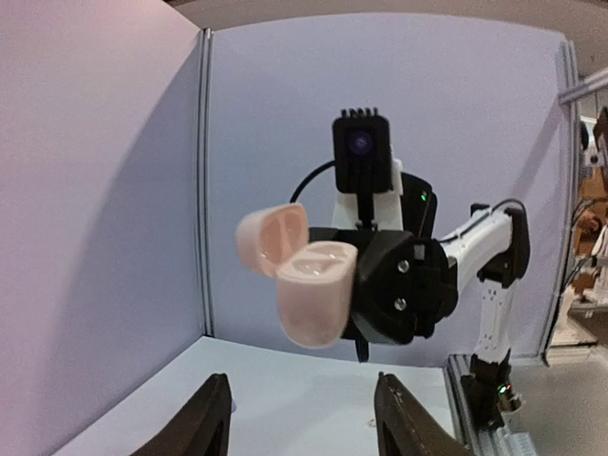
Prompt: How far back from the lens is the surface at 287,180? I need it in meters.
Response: 0.853 meters

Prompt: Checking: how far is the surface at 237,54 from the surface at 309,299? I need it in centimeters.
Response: 92.4 centimeters

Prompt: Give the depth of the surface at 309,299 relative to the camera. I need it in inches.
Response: 3.6 inches

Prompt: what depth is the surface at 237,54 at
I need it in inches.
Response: 33.0 inches

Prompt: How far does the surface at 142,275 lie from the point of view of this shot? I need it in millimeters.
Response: 689 millimeters

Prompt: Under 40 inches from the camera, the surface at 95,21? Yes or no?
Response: Yes

